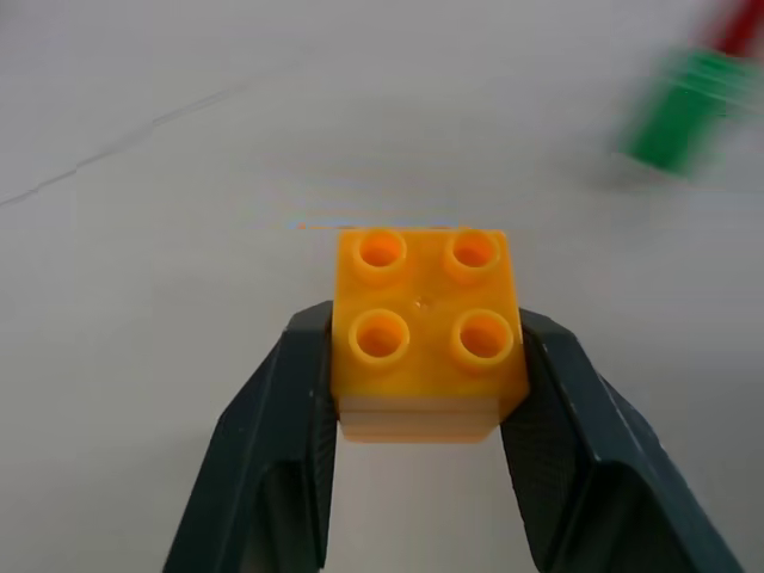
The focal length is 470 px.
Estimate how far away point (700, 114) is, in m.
0.194
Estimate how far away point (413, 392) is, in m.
0.076
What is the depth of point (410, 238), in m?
0.089
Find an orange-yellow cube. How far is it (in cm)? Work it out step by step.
Location: (426, 326)
Edges: (332, 335), (522, 335)
Size in the image = 522 - 332 = 190 px
Physical size ≈ 3.2 cm
Distance from the camera = focal length × physical size / size in the image = 470 × 3.2 / 190 = 7.9 cm
